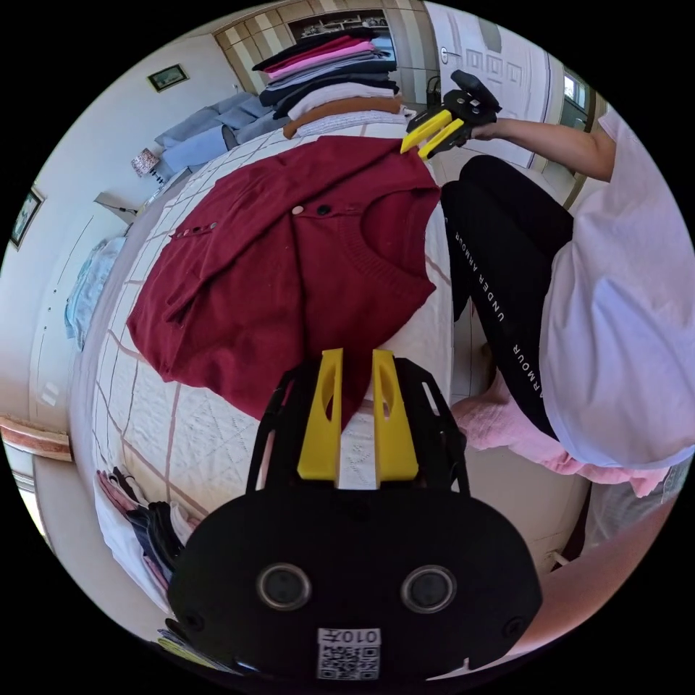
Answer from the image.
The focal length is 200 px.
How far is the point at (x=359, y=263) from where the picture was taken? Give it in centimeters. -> roughly 22.8 centimeters
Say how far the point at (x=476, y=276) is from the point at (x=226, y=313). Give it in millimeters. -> roughly 431 millimeters
